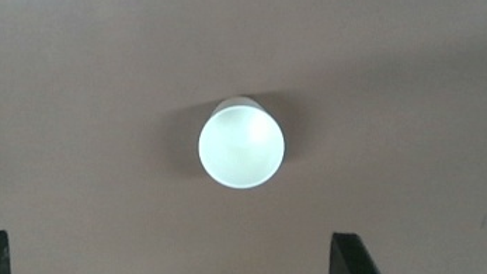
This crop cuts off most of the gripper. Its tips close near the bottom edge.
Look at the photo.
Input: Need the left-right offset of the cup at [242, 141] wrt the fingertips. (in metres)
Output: 0.044 metres right.
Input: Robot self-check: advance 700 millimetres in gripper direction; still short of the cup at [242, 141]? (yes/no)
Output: No.
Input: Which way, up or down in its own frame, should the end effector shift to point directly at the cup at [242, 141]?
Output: Down.
